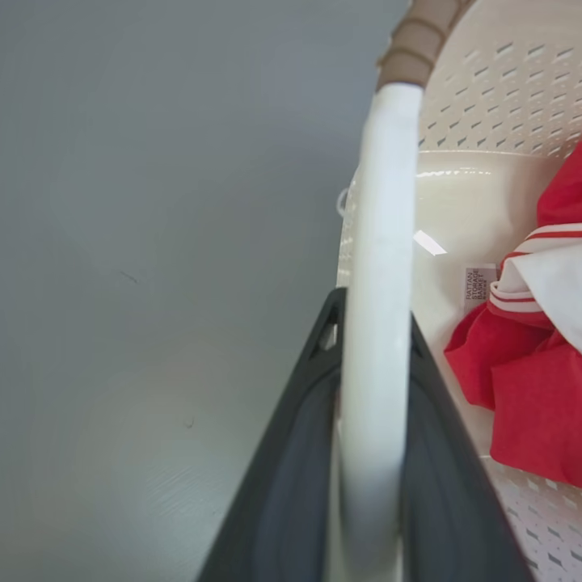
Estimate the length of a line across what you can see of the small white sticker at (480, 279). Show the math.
Physical size ≈ 2.4 cm
Edge pixels: (480, 264), (480, 304)
Size in pixels = 304 − 264 = 40 px
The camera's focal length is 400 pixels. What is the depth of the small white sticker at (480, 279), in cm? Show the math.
Distance = focal length × physical size ÷ size in pixels = 400 × 2.4 ÷ 40 = 24.0 cm
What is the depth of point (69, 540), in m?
0.295
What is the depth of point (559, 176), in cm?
21.4
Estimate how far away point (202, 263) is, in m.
0.333
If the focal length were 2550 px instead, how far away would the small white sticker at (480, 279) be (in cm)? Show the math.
Distance = focal length × physical size ÷ size in pixels = 2550 × 2.4 ÷ 40 = 153.0 cm
